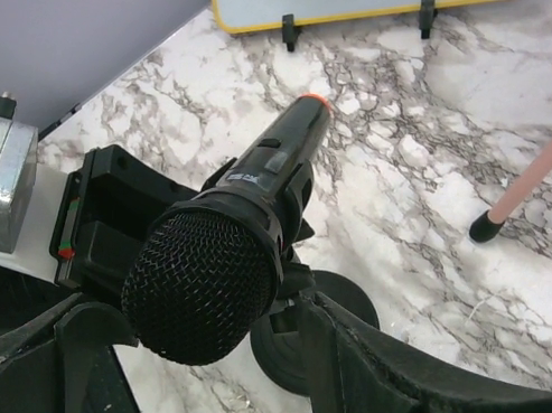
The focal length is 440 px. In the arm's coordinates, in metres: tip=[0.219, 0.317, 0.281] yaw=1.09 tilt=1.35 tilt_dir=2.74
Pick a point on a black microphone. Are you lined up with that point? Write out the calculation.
Black microphone: pixel (204, 278)
Where the gripper would land if lowered vertically: (325, 399)
Error right in the image ≈ 0.009 m (measured parallel to the ground, though from here the point appears left of the landing spot)
Error up in the image ≈ 0.000 m
Image right, in the arm's axes = (cos(yaw), sin(yaw)) = (cos(1.09), sin(1.09)) = (0.462, 0.887)
Image up, in the arm's axes = (-sin(yaw), cos(yaw)) = (-0.887, 0.462)
Move = error right * image right + error up * image up = 0.009 * (0.462, 0.887) + 0.000 * (-0.887, 0.462) = (0.004, 0.008) m
Goal = tip + move = (0.219, 0.317) + (0.004, 0.008) = (0.223, 0.325) m
Distance to move = sqrt(0.004^2 + 0.008^2) = 0.009 m
Lined up (within 0.02 m)? 0.009 < 0.02, so yes
